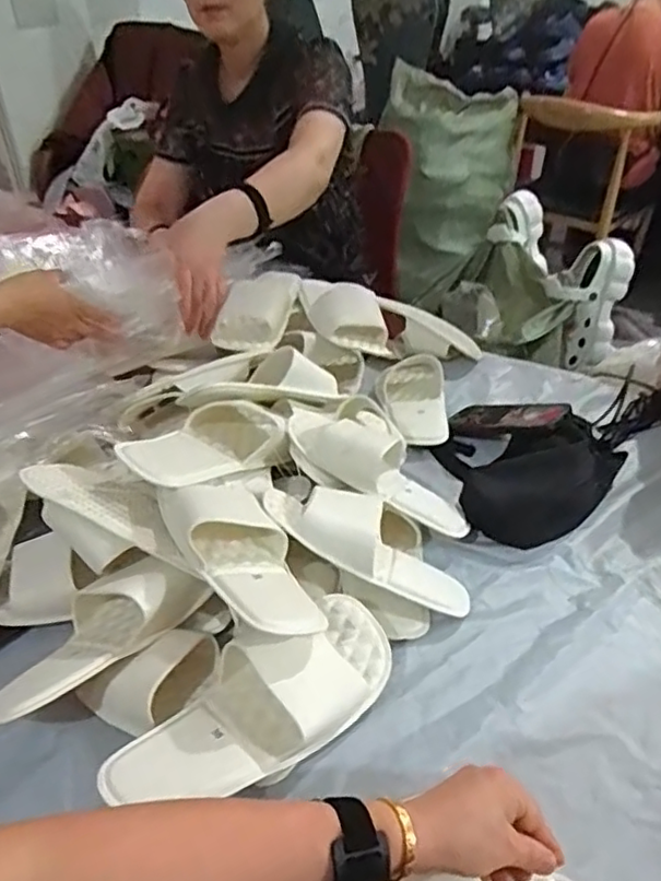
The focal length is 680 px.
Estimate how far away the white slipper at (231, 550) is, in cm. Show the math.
Opposite edges: (186, 487), (307, 635)
Real size across the view ≈ 17.7 cm
Apparent size = √((307 − 186)² + (635 − 487)²) = 191 px
Distance = focal length × real size / apparent size = 680 × 17.7 / 191 = 63.0 cm
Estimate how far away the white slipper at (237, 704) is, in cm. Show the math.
Opposite edges: (136, 802), (345, 595)
Real size across the view ≈ 24.9 cm
Apparent size = √((345 − 136)² + (802 − 595)²) = 294 px
Distance = focal length × real size / apparent size = 680 × 24.9 / 294 = 57.6 cm
